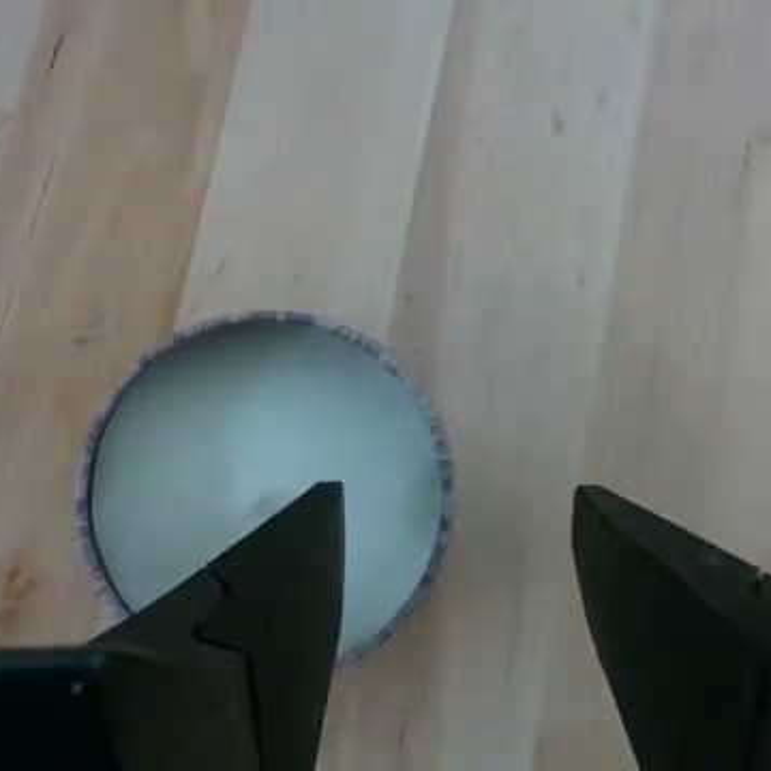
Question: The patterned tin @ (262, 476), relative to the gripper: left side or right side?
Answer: I'm going with left.

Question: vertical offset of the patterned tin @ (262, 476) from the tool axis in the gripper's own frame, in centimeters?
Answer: Move 0.5 centimeters up.

